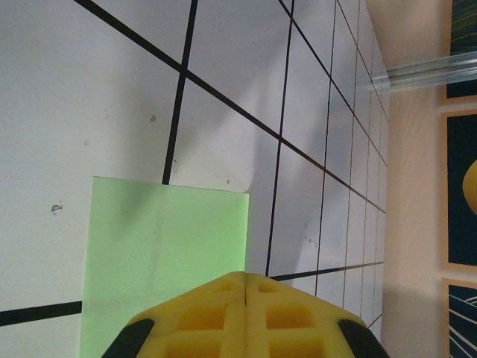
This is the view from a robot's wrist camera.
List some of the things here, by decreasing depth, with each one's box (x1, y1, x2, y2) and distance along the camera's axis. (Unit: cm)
1. clear plastic tube: [373, 51, 477, 91]; 61.9 cm
2. framed dark art print: [440, 110, 477, 272]; 61.7 cm
3. framed dark art print: [441, 0, 477, 104]; 52.3 cm
4. green sticky note: [80, 178, 248, 358]; 11.9 cm

